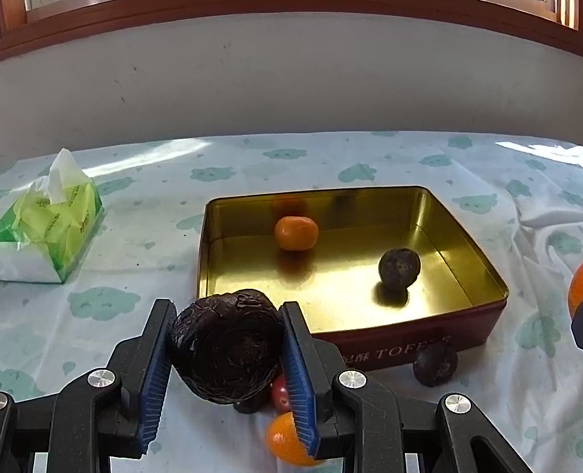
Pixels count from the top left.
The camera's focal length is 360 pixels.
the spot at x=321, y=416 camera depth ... 7.6 cm
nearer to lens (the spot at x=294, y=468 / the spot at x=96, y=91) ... the spot at x=294, y=468
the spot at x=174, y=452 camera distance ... 19.0 cm
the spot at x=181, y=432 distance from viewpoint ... 20.3 cm
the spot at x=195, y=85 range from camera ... 66.8 cm
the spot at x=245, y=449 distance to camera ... 19.7 cm
